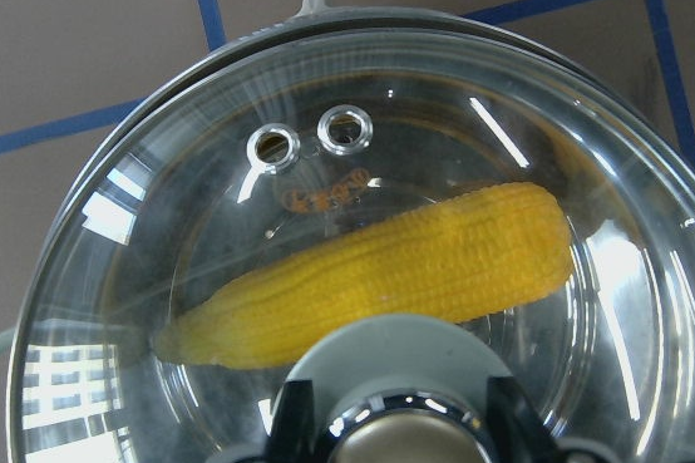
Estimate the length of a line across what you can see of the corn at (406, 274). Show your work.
Physical span ≈ 16.9 cm
Opposite edges: (156, 350), (568, 226)
Span in the image = √((568 - 156)² + (350 - 226)²) = 430 px
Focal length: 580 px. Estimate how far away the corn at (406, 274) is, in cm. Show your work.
Depth = focal length · physical span / span in the image = 580 · 16.9 / 430 = 22.8 cm
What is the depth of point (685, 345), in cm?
19.9
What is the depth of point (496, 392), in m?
0.145
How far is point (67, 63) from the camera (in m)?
0.316
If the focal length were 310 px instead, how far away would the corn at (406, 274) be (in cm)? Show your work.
Depth = focal length · physical span / span in the image = 310 · 16.9 / 430 = 12.2 cm
